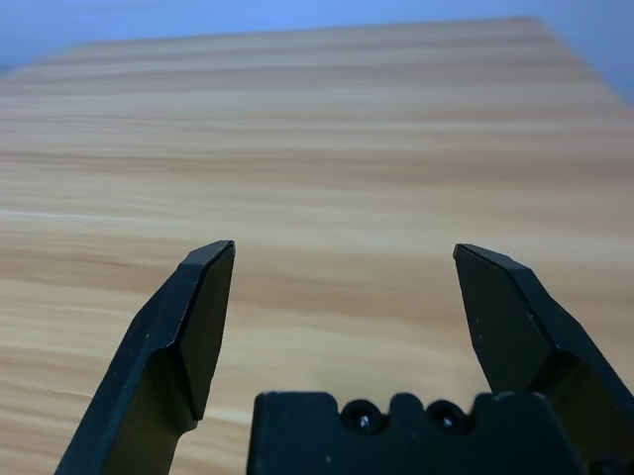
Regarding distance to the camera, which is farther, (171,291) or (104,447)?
(171,291)

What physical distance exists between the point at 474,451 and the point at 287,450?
0.085 ft

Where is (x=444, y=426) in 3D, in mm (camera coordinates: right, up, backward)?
(21, -30, -61)

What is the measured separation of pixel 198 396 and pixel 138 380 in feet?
0.083

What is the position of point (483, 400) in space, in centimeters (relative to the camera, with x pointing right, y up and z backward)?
(2.7, -2.6, -6.1)

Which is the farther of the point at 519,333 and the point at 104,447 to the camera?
the point at 519,333

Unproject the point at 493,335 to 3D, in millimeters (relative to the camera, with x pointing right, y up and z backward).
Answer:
(48, -26, -103)

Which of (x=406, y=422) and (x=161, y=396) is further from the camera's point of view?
(x=161, y=396)

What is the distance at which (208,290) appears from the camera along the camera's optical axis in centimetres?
10.1

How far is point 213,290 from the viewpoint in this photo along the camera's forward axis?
4.19 inches

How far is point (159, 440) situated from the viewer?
0.079 metres

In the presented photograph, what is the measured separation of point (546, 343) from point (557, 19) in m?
0.661

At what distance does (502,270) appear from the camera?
101 mm

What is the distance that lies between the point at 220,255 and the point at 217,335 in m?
0.023

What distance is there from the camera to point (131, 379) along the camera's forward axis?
71 mm

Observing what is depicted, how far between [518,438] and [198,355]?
68mm

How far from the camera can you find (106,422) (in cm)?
6.4

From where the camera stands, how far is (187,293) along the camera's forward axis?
0.092m

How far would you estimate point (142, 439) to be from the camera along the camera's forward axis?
0.233ft

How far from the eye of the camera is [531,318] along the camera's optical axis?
87 millimetres

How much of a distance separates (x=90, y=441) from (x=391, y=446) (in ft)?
0.153
